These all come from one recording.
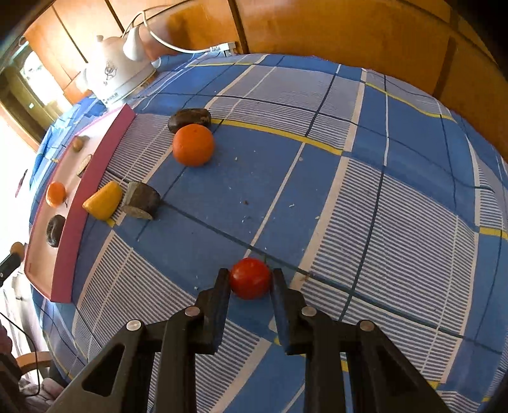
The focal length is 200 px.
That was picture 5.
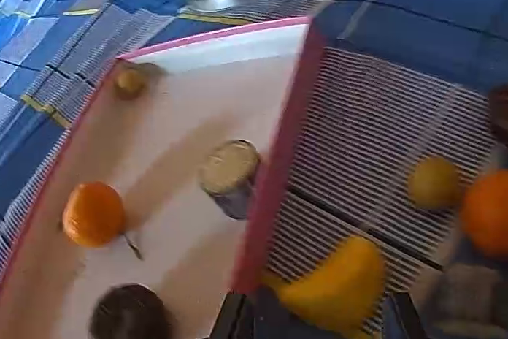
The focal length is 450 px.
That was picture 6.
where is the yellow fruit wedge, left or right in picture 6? right
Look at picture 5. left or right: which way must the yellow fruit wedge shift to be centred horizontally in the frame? right
